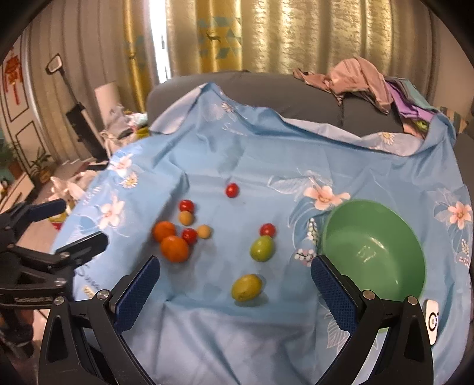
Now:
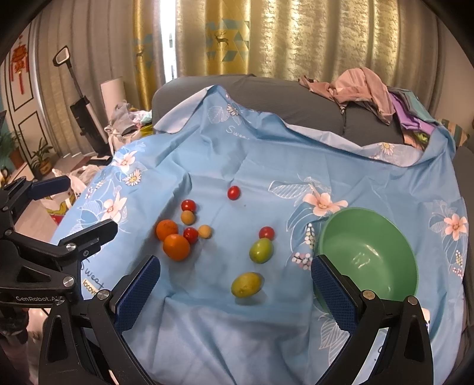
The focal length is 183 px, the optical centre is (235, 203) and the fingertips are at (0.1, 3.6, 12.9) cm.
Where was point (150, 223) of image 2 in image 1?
[147, 225]
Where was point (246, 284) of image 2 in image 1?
[246, 285]
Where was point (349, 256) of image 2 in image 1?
[353, 250]
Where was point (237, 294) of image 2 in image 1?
[237, 298]
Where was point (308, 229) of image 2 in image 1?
[310, 224]
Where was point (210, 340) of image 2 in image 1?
[213, 343]
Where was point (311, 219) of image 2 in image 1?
[313, 214]
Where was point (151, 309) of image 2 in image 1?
[151, 313]
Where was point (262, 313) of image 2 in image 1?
[264, 314]
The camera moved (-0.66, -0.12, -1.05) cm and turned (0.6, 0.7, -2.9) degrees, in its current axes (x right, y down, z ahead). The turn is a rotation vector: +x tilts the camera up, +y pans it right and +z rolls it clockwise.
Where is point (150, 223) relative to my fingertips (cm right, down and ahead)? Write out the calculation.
Match in image 1: (147, 225)
Lens distortion: small
With the camera's turn undone = (147, 225) rotated by (-0.6, -0.7, 2.9) degrees = (143, 223)
Disparity in x = 143 − 150 = -7 px, too small to triangulate
Depth ≈ 31.9 cm
Right of the camera ≈ -16.3 cm
Down from the camera ≈ 3.8 cm
Offset = (right, down, depth) − fingertips = (-16.3, 3.8, 31.9) − (0.1, 3.6, 12.9) = (-16.4, 0.2, 19.0) cm
If I closed now, would that point be between the fingertips? no
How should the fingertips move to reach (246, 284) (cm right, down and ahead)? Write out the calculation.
Match in image 1: (246, 285)
Lens distortion: small
With the camera's turn undone = (246, 285) rotated by (-0.6, -0.7, 2.9) degrees = (240, 288)
Disparity in x = 240 − 246 = -6 px, too small to triangulate
Depth ≈ 23.5 cm
Right of the camera ≈ 1.4 cm
Down from the camera ≈ 11.2 cm
Offset = (right, down, depth) − fingertips = (1.4, 11.2, 23.5) − (0.1, 3.6, 12.9) = (1.3, 7.6, 10.6) cm
If I closed now, would that point be between the fingertips? no
